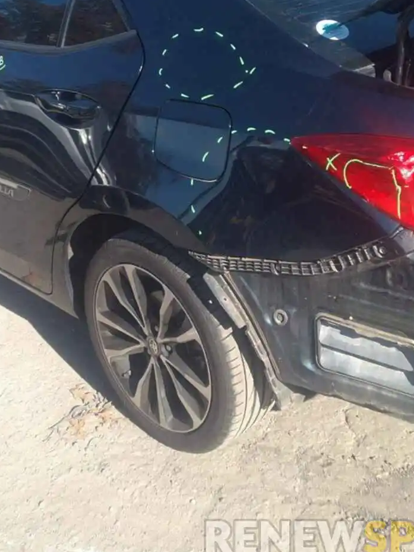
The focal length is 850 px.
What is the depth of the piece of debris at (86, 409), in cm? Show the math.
Endpoints: (100, 391), (71, 441)
Actual size ≈ 20.6 cm
Apparent size = √((100 - 71)² + (441 - 391)²) = 58 px
Distance = focal length × actual size / apparent size = 850 × 20.6 / 58 = 301.9 cm
